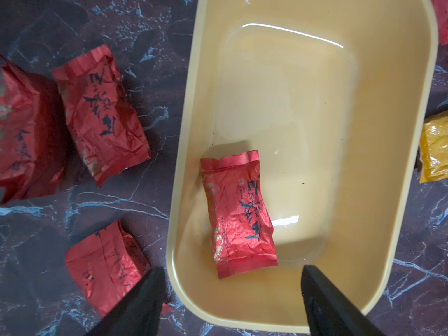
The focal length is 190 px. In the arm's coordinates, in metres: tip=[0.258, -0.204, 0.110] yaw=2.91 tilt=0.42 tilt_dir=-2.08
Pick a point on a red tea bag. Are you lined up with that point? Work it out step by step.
Red tea bag: at (243, 244)
Going straight down, the gripper lands at: (224, 227)
Offset right in the image ≈ 0.017 m
Offset up in the image ≈ -0.014 m
Image right, in the arm's axes = (cos(yaw), sin(yaw)) = (cos(2.91), sin(2.91)) = (-0.973, 0.230)
Image up, in the arm's axes = (-sin(yaw), cos(yaw)) = (-0.230, -0.973)
Move = offset right × image right + offset up × image up = 0.017 × (-0.973, 0.230) + (-0.014) × (-0.230, -0.973) = (-0.013, 0.018) m
Target = tip + move = (0.258, -0.204) + (-0.013, 0.018) = (0.245, -0.186) m
Distance to move = √((-0.013)² + 0.018²) = 0.022 m
Lined up (within 0.02 m)? 0.022 ≥ 0.02, so no
